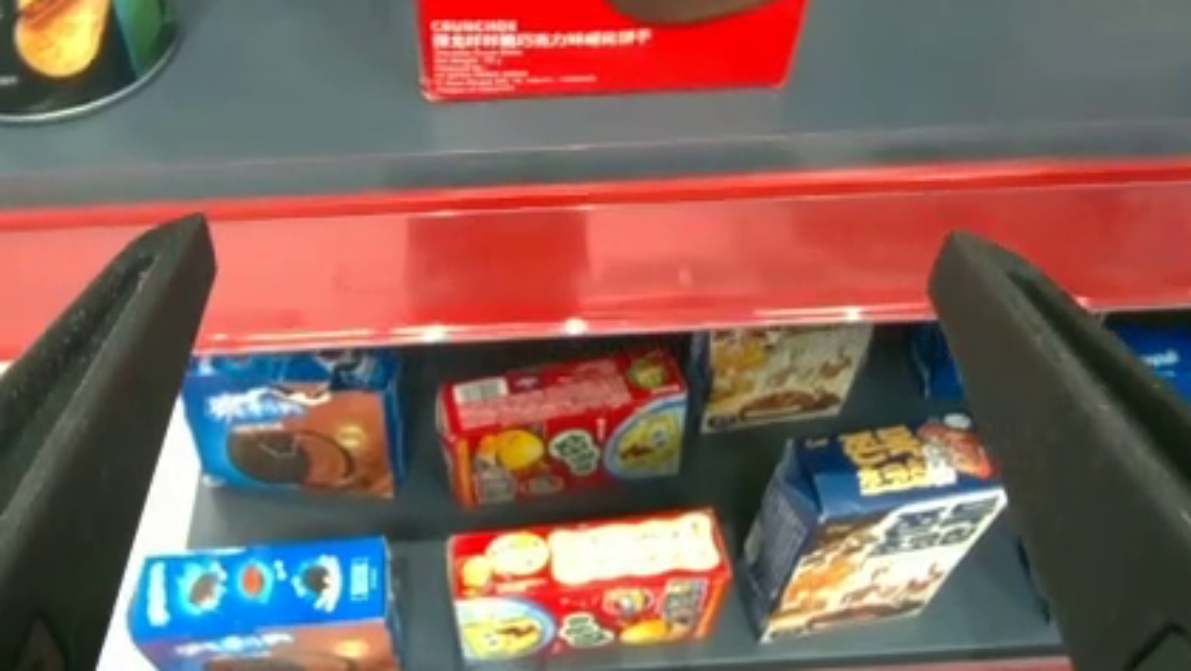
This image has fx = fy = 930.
- How long is the orange box at (601, 581) (cm)? Round it. Number only.
= 14
